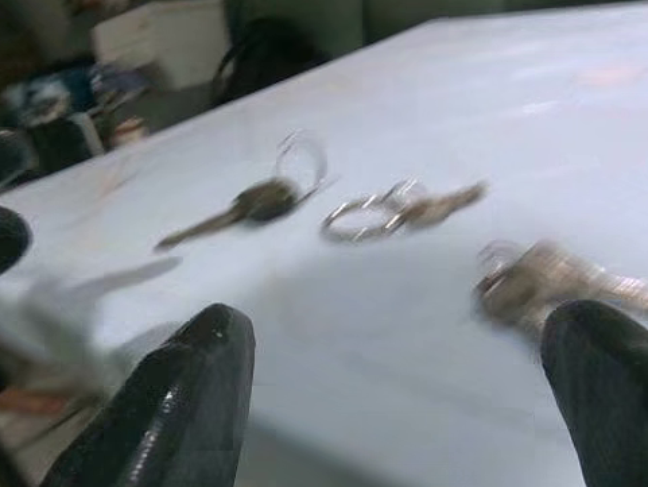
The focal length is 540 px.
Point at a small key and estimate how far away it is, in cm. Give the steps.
Location: (271, 198)
Opposite edges: (157, 245), (297, 189)
Span in pixels = √((297 − 157)² + (245 − 189)²) = 151 px
Real span ≈ 7.7 cm
Distance from the camera = focal length × real span / span in pixels = 540 × 7.7 / 151 = 27.5 cm
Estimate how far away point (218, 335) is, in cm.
8.4
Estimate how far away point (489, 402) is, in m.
0.153
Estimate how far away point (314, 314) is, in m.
0.206
